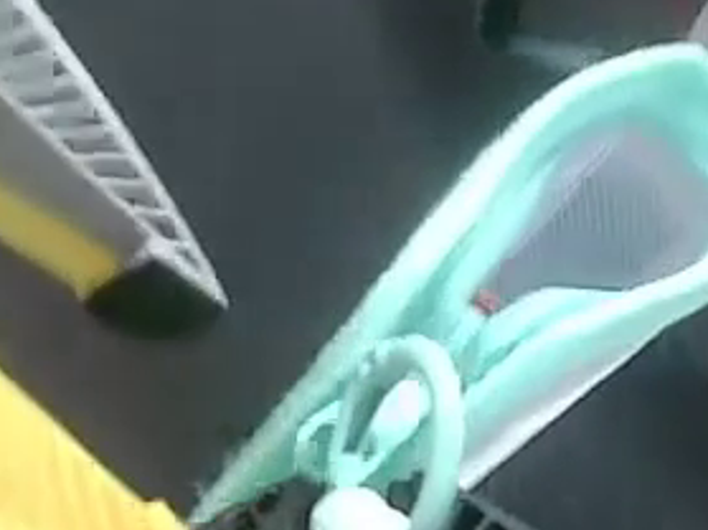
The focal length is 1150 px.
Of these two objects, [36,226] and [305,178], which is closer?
[36,226]

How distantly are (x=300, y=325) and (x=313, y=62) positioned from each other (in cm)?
16.8

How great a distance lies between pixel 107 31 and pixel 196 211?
3.82 inches

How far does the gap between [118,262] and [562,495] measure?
11.97 inches

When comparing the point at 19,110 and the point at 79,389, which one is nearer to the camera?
the point at 19,110

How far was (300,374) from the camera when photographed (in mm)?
404

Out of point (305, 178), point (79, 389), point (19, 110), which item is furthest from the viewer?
point (305, 178)

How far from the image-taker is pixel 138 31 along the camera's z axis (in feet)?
1.615

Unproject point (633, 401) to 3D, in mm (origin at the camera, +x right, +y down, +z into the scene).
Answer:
(121, 59, 490)

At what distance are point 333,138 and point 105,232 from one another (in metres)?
0.360

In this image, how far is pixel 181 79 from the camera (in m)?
0.484

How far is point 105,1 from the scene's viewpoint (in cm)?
49.7

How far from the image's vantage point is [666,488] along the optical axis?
46.1 centimetres

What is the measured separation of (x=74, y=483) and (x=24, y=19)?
0.062 m

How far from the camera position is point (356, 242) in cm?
46.9

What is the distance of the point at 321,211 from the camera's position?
1.546 feet

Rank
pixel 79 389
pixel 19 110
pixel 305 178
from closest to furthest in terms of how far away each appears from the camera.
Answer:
pixel 19 110
pixel 79 389
pixel 305 178

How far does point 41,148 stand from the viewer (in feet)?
0.482

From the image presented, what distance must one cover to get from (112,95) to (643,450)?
0.840 ft

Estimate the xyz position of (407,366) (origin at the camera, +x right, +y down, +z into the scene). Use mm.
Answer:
(6, 12, 136)

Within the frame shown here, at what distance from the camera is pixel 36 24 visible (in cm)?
15.2

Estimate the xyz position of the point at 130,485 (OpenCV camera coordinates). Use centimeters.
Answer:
(-6.5, 6.5, 34.1)
